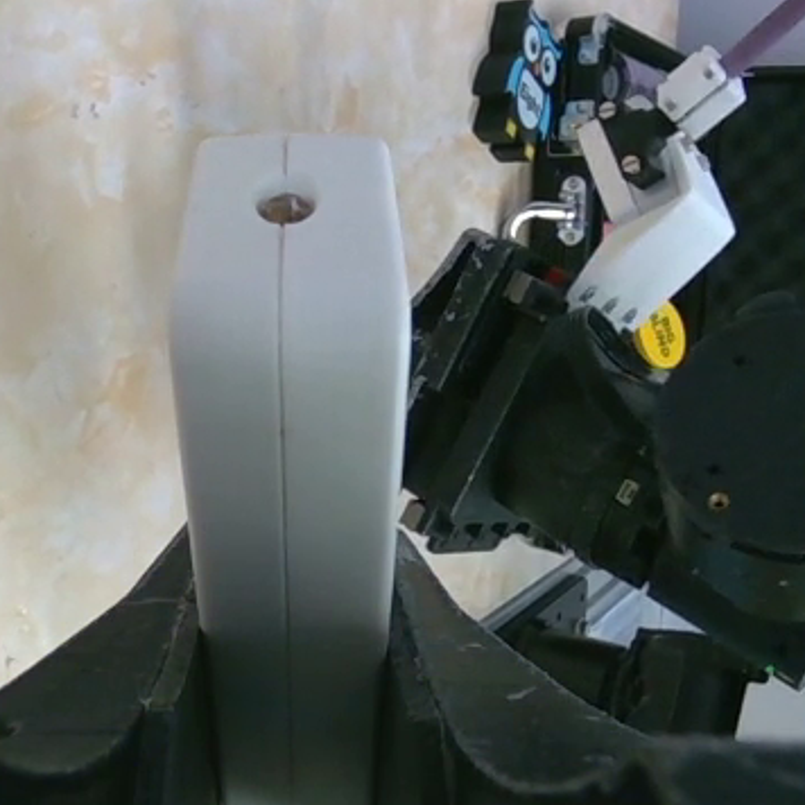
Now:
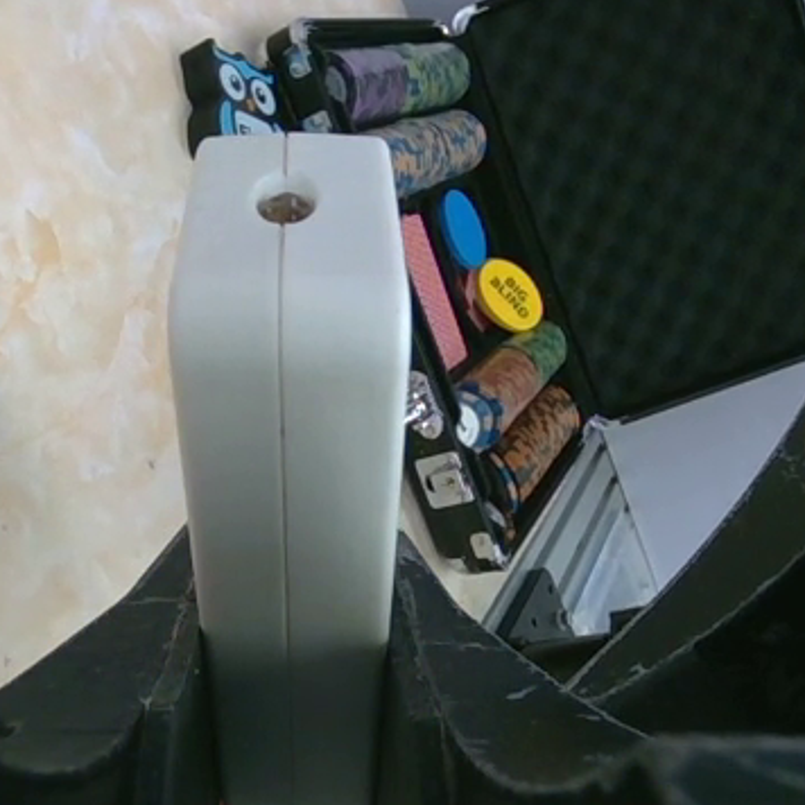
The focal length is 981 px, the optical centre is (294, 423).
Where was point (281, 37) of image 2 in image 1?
[582, 23]
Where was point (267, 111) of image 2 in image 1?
[546, 81]
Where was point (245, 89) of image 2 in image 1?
[538, 54]
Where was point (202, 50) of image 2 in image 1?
[518, 6]
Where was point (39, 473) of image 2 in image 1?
hidden
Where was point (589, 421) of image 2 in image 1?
hidden
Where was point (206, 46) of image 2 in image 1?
[524, 4]
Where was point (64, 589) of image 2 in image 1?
hidden
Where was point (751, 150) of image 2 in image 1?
out of view
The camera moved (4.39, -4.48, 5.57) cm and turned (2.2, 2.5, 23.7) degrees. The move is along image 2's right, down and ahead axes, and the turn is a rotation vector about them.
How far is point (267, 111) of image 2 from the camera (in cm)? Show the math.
In image 1: (546, 81)
Lens distortion: small
With the camera's turn undone = (546, 81) rotated by (-2.2, -2.5, -23.7) degrees = (352, 62)
Disparity in x = 352 - 267 = 85 px
Pixels from centre = 352 - 294 = 58 px
Depth = (focal length * move right - pixels from centre * move ahead) / disparity = (981 * 4.39 - 58 * 5.57) / 85 = (4306.59 - 323.06) / 85 = 3983.53 / 85 = 46.9 cm
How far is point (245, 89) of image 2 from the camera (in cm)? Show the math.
In image 1: (538, 54)
Lens distortion: small
With the camera's turn undone = (538, 54) rotated by (-2.2, -2.5, -23.7) degrees = (334, 41)
Disparity in x = 334 - 245 = 89 px
Pixels from centre = 334 - 294 = 40 px
Depth = (focal length * move right - pixels from centre * move ahead) / disparity = (981 * 4.39 - 40 * 5.57) / 89 = (4306.59 - 222.8) / 89 = 4083.79 / 89 = 45.9 cm
